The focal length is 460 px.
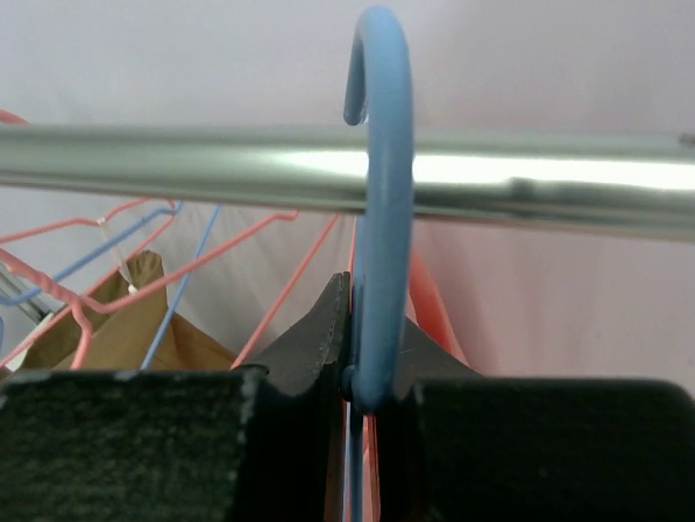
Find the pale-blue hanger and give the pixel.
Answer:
(385,188)

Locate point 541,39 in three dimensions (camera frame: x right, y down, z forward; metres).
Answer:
(0.109, -0.124, 0.251)

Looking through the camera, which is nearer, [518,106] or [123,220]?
[518,106]

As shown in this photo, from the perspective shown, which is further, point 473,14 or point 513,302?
point 513,302

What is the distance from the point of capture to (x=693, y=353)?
1.057 ft

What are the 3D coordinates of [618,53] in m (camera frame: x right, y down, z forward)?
(0.148, -0.113, 0.243)

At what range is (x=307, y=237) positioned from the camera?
371mm

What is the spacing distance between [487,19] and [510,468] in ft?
0.90

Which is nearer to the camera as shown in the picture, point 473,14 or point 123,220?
point 473,14

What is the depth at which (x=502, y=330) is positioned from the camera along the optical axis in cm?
37.8

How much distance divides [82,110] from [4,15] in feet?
0.27

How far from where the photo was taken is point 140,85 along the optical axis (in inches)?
14.23

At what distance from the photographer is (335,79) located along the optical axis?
11.98 inches

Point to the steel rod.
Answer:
(538, 176)

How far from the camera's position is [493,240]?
322mm

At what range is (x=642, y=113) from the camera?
0.26 m

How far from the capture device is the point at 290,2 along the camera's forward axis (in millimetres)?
284

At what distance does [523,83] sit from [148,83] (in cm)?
27.8

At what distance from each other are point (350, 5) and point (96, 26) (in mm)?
203
